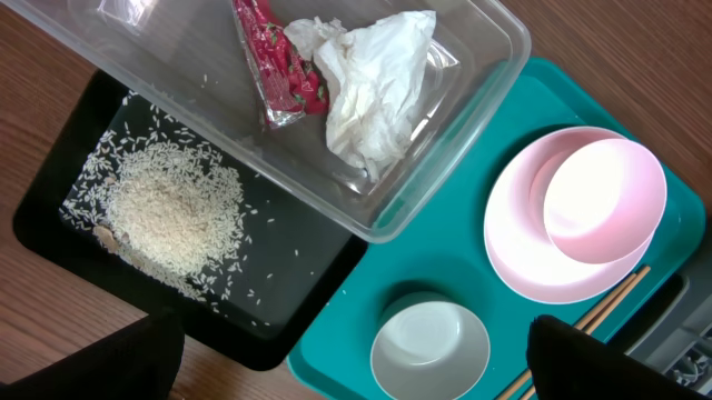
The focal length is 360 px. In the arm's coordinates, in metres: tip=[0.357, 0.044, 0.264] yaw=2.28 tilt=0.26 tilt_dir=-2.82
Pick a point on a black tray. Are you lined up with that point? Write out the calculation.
Black tray: pixel (258, 349)
Where the gripper would land: (329, 178)
Offset right in the image ≈ -0.077 m
Offset up in the image ≈ -0.183 m
Image right, in the arm's axes = (cos(yaw), sin(yaw)) = (cos(2.28), sin(2.28)) = (-0.651, 0.759)
Image up, in the arm's axes = (-sin(yaw), cos(yaw)) = (-0.759, -0.651)
Move = offset right · image right + offset up · image up = -0.077 · (-0.651, 0.759) + (-0.183) · (-0.759, -0.651) = (0.189, 0.061) m
Goal = tip + move = (0.357, 0.044) + (0.189, 0.061) = (0.546, 0.105) m
Distance to move = √(0.189² + 0.061²) = 0.199 m
Lined up (within 0.02 m)? 0.199 ≥ 0.02, so no
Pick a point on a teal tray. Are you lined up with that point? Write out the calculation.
Teal tray: pixel (434, 257)
Where the gripper would land: (329, 178)
Offset right in the image ≈ 0.111 m
Offset up in the image ≈ -0.086 m
Image right, in the arm's axes = (cos(yaw), sin(yaw)) = (cos(2.28), sin(2.28)) = (-0.651, 0.759)
Image up, in the arm's axes = (-sin(yaw), cos(yaw)) = (-0.759, -0.651)
Move = offset right · image right + offset up · image up = 0.111 · (-0.651, 0.759) + (-0.086) · (-0.759, -0.651) = (-0.007, 0.140) m
Goal = tip + move = (0.357, 0.044) + (-0.007, 0.140) = (0.350, 0.184) m
Distance to move = √((-0.007)² + 0.140²) = 0.140 m
Lined up (within 0.02 m)? 0.140 ≥ 0.02, so no
